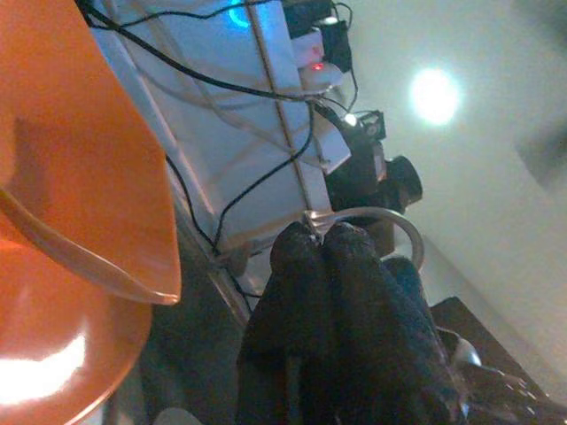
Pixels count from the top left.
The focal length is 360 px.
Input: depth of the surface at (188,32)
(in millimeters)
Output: 437 mm
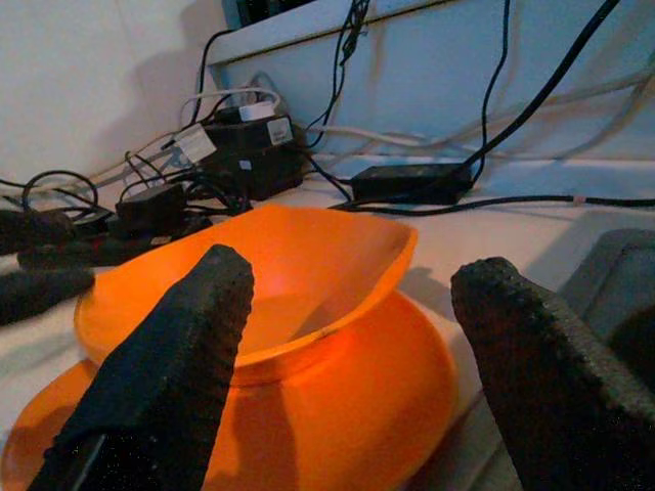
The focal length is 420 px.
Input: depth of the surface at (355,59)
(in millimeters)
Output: 507 mm
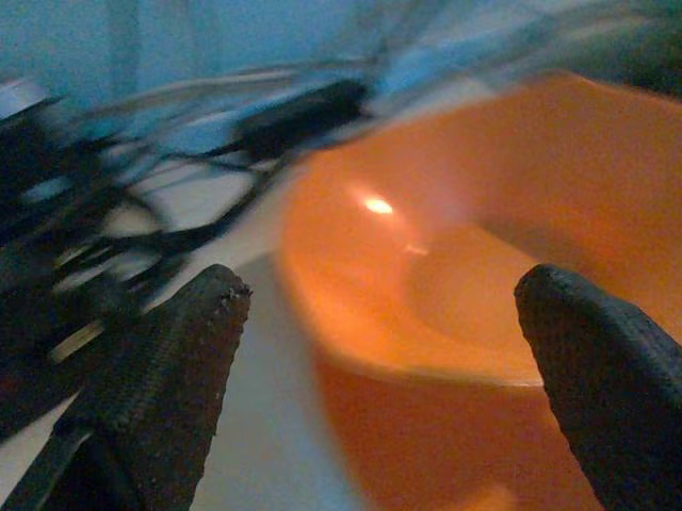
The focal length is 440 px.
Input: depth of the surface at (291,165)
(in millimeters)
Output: 389 mm
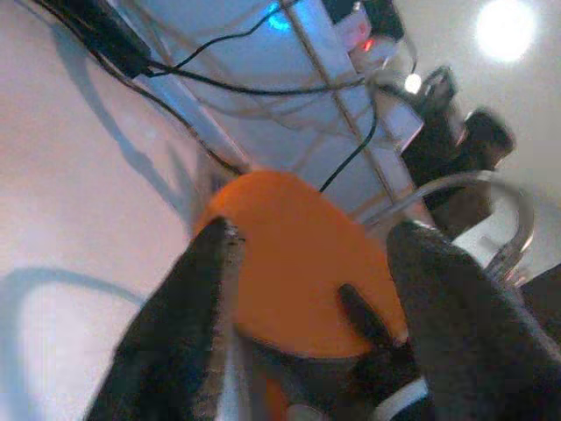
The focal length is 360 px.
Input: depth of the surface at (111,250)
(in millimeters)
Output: 214 mm
